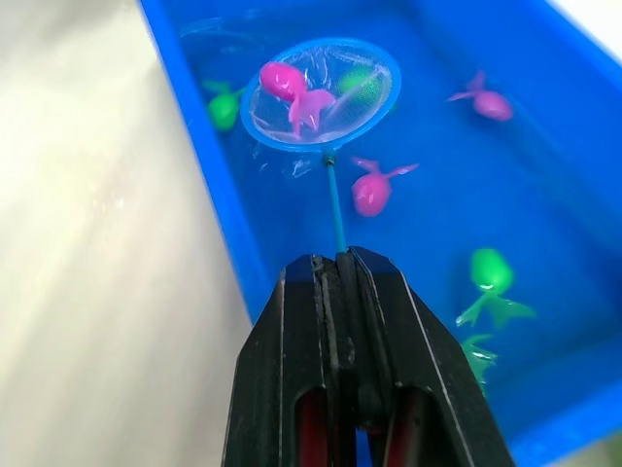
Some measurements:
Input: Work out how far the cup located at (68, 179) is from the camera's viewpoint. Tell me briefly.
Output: I can't spot any cup.
Input: How far off is pixel (68, 25) from whoever took this picture? Tell me briefly.
Output: About 0.300 metres.
Input: Locate a pink fish and estimate the distance from the camera (metres).
Output: (287, 88), 0.176 metres
